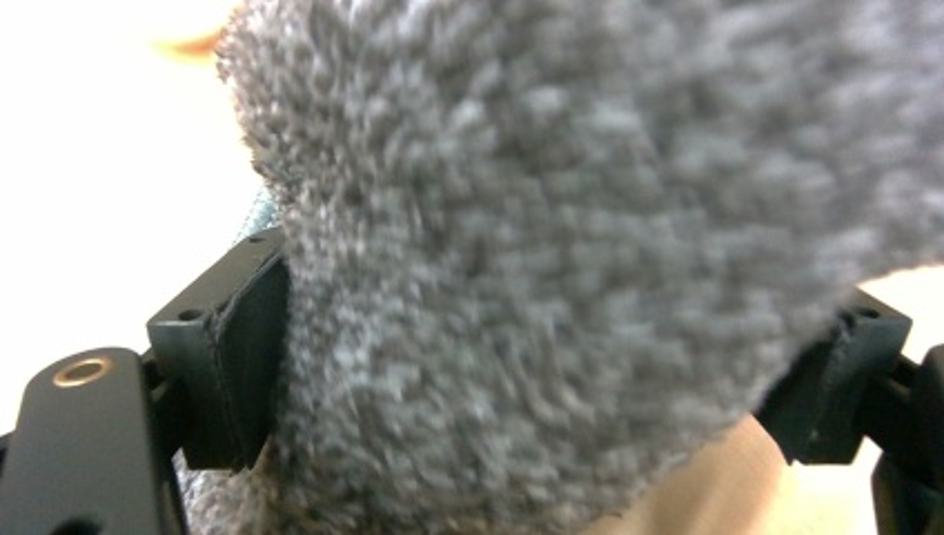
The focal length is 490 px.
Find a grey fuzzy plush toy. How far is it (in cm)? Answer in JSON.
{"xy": [557, 201], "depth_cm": 5.4}
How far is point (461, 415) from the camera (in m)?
0.067
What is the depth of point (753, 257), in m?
0.051
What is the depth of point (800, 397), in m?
0.078
